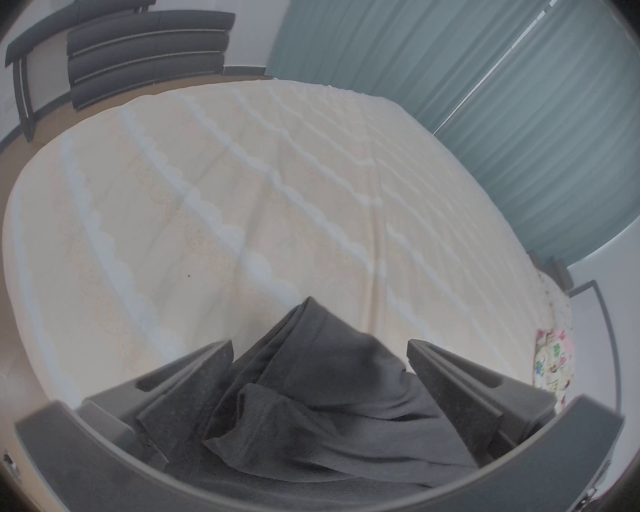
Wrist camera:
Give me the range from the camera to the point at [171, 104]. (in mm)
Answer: roughly 153 millimeters
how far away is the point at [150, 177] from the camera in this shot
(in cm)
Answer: roughly 11.8 centimeters
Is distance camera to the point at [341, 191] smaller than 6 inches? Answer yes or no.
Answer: no
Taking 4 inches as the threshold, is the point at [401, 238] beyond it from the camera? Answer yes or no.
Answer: yes
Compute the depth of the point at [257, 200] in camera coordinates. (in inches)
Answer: roughly 6.1 inches
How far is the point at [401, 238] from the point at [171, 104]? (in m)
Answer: roughly 0.334 meters
